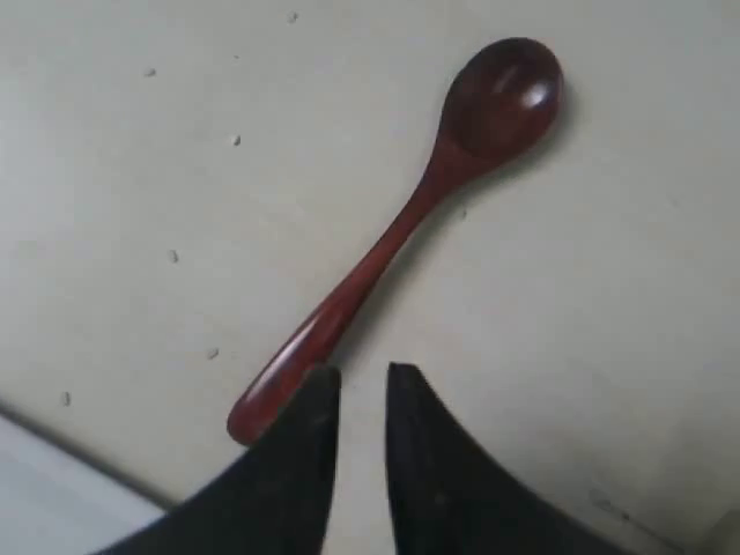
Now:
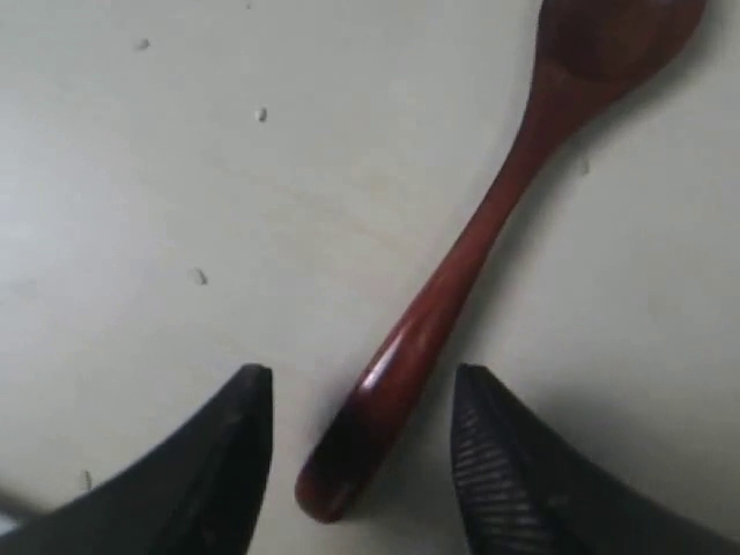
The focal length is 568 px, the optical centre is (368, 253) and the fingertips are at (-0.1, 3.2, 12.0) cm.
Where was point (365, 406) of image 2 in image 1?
[285, 366]
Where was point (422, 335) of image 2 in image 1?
[334, 319]
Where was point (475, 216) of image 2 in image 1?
[383, 237]
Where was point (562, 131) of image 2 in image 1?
[449, 187]
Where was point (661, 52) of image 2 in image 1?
[522, 143]
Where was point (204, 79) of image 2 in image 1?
[194, 106]
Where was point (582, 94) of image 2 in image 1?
[465, 163]
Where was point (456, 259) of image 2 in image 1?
[365, 265]
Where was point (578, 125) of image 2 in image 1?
[460, 185]
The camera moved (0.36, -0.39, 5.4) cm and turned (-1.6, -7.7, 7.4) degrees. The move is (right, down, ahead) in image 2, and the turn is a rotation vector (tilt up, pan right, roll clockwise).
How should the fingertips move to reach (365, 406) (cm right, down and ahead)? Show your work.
In image 1: (285, 366)
Lens distortion: small
Corrected for the turn = (285, 366) rotated by (1.6, 7.7, -7.4) degrees = (376, 353)
Parallax in y = 353 − 406 = -53 px
Pixels from centre = 353 − 253 = 100 px
Depth = (focal length × move down − pixels from centre × move ahead) / parallax = (568 × (-0.39) − 100 × 5.4) / (-53) = (-221.52 − 540) / (-53) = -761.52 / (-53) = 14.4 cm
Right of the camera = (x − centre x) × depth / focal length = (365 − 368) × 14.4 / 568 = -0.1 cm
Down from the camera = (y − centre y) × depth / focal length = (406 − 253) × 14.4 / 568 = 3.9 cm
Offset = (right, down, depth) − fingertips = (-0.1, 3.9, 14.4) − (-0.1, 3.2, 12.0) = (0.0, 0.7, 2.4) cm
If I closed now, would that point be between the fingertips? no
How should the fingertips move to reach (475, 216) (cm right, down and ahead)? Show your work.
In image 1: (383, 237)
Lens distortion: small
Corrected for the turn = (383, 237) rotated by (1.6, 7.7, -7.4) degrees = (457, 214)
Parallax in x = 457 − 475 = -18 px
Pixels from centre = 457 − 368 = 89 px
Depth = (focal length × move right − pixels from centre × move ahead) / parallax = (568 × 0.36 − 89 × 5.4) / (-18) = (204.48 − 480.6) / (-18) = -276.12 / (-18) = 15.3 cm
Right of the camera = (x − centre x) × depth / focal length = (475 − 368) × 15.3 / 568 = 2.9 cm
Down from the camera = (y − centre y) × depth / focal length = (216 − 253) × 15.3 / 568 = -1.0 cm
Offset = (right, down, depth) − fingertips = (2.9, -1.0, 15.3) − (-0.1, 3.2, 12.0) = (3.0, -4.2, 3.3) cm
If I closed now, would that point be between the fingertips? no
